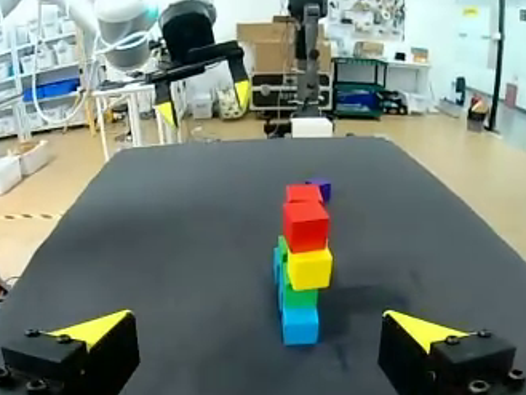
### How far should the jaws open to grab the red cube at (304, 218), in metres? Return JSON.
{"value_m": 0.035}

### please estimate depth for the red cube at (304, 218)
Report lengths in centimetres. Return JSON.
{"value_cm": 25.7}

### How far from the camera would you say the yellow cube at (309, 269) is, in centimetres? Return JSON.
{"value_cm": 26.2}

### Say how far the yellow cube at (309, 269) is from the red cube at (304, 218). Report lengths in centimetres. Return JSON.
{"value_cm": 4.1}

